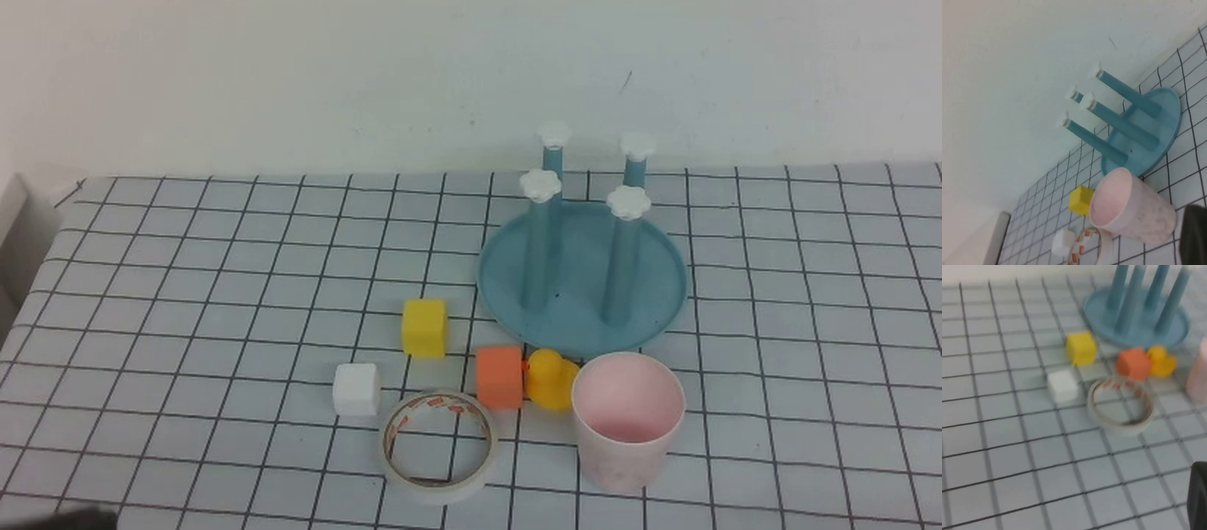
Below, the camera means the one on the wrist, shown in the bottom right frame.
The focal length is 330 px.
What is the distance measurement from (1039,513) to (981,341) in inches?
10.87

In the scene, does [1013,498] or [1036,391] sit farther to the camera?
[1036,391]

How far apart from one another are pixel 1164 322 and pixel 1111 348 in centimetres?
10.2

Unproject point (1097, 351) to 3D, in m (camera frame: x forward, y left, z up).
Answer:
(0.530, -0.036, 0.072)

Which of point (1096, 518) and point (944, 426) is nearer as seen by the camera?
point (1096, 518)

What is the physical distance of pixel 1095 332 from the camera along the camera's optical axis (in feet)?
1.845

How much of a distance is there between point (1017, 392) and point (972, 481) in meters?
0.135

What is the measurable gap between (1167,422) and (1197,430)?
1.66 inches

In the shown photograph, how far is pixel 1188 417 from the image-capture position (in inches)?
18.36

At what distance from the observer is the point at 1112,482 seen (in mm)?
389

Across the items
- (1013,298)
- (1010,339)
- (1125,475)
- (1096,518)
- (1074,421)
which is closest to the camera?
(1096,518)

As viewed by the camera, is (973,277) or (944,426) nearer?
(944,426)

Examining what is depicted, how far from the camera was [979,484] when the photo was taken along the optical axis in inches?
14.58

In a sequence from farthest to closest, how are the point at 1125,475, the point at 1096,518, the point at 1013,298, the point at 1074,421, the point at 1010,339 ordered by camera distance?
the point at 1013,298 → the point at 1010,339 → the point at 1074,421 → the point at 1125,475 → the point at 1096,518

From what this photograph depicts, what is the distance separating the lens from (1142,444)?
42.6cm

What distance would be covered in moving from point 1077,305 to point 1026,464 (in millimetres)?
331

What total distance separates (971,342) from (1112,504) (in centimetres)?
31.0

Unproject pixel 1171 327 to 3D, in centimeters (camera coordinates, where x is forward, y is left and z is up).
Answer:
(58.9, -17.2, 12.3)

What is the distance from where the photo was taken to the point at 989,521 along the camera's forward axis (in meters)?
0.348

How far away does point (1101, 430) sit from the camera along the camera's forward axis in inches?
17.02

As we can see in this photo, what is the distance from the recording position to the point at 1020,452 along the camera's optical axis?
0.400 m

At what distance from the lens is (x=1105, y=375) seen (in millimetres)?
499

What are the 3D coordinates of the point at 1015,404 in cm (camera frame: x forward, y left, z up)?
(44.4, 7.7, -0.9)
